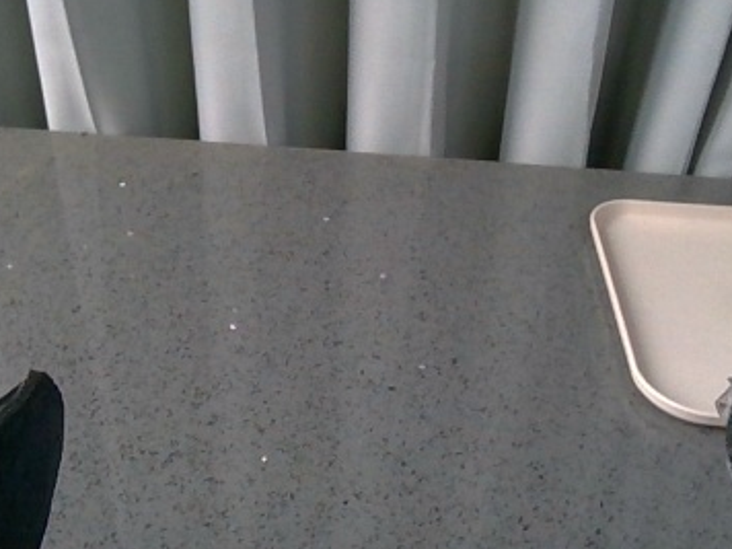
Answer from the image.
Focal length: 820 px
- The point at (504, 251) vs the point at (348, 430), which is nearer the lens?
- the point at (348, 430)
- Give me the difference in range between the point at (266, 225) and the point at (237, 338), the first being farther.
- 0.109 m
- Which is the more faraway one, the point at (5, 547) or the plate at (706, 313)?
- the plate at (706, 313)
